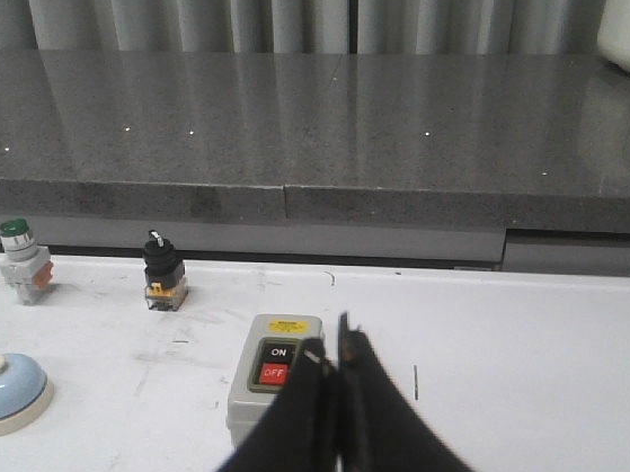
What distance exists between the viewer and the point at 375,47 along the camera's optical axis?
1089 mm

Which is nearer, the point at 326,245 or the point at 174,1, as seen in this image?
the point at 326,245

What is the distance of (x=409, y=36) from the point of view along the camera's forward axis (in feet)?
3.54

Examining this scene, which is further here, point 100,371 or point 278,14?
point 278,14

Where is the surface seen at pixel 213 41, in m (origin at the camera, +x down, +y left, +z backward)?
(-0.400, 0.208, -1.142)

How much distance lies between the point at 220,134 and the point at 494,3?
637mm

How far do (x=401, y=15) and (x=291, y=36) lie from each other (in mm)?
220

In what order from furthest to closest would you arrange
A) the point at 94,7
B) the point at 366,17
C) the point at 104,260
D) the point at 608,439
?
the point at 94,7 > the point at 366,17 > the point at 104,260 > the point at 608,439

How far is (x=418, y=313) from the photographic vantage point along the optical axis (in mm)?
521

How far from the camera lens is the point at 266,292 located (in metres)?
0.56

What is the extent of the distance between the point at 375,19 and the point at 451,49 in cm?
16.2

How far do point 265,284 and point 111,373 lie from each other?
0.17 metres

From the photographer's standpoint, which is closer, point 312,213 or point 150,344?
point 150,344

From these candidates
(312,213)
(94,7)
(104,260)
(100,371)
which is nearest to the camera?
(100,371)

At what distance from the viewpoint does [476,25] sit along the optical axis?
105.9cm

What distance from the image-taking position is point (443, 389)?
1.445 ft

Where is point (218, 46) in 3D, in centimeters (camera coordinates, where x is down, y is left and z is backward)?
(-39.1, 20.0, -115.0)

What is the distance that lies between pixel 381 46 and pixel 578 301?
71.9 centimetres

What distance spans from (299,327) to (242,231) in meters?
0.19

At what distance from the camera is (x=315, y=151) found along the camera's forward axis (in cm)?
62.8

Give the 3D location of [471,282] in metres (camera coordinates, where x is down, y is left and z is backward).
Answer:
(0.047, -0.159, -0.564)

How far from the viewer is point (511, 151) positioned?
0.61 m

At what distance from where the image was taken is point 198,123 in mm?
723
